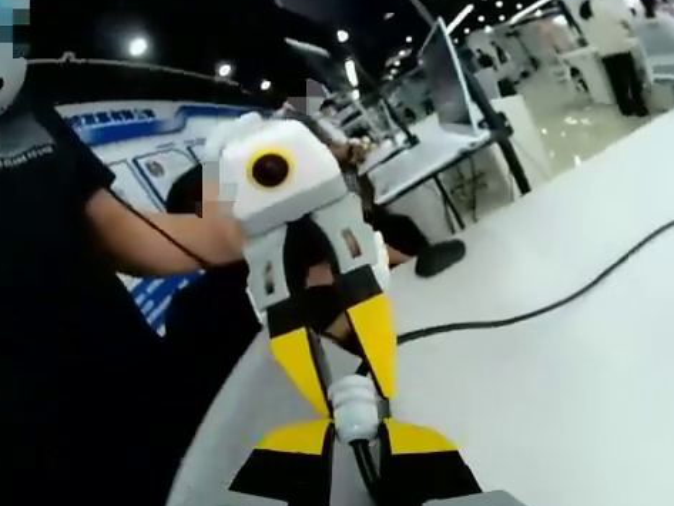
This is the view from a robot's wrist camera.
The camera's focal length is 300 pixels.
Between the spot at pixel (586, 136) and the spot at pixel (428, 201), what's the distance? Answer in cm. Digits only.
Answer: 218.8
How far away does the spot at pixel (483, 50) sit from the point where this was shot? Answer in cm. Digits only.
Answer: 395.6
How much larger is the depth of the spot at pixel (586, 136) than that of the spot at pixel (291, 409)? Answer in cm. Digits only.
Answer: 179.3
What is the Euclidean distance between the spot at pixel (490, 409) and the spot at pixel (445, 77)? Answer in cm. Digits only.
Answer: 61.7
Where along the depth axis is the spot at pixel (445, 77), counting from the camera? Answer in cm. Digits only.
Answer: 53.9
Say how far the spot at pixel (483, 50) is from the spot at pixel (291, 409). Answer in cm. Digits only.
Answer: 587.1
depth from camera for the spot at pixel (490, 409)
Answer in cm. Digits only.
Answer: 23.7
